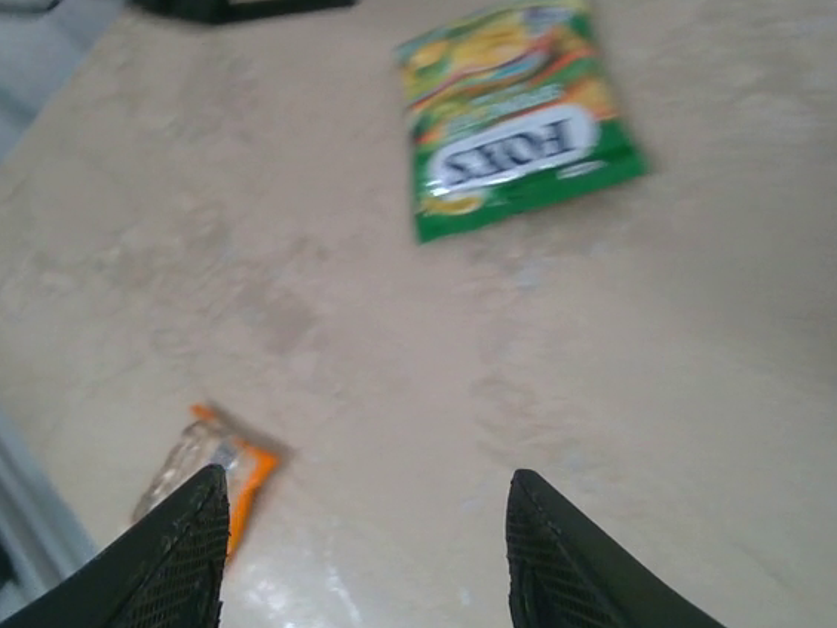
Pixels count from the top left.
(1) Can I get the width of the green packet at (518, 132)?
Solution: Best guess: 12.2 cm.
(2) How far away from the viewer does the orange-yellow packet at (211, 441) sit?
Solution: 36.3 cm.
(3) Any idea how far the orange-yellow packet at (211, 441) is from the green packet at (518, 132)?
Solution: approx 26.6 cm
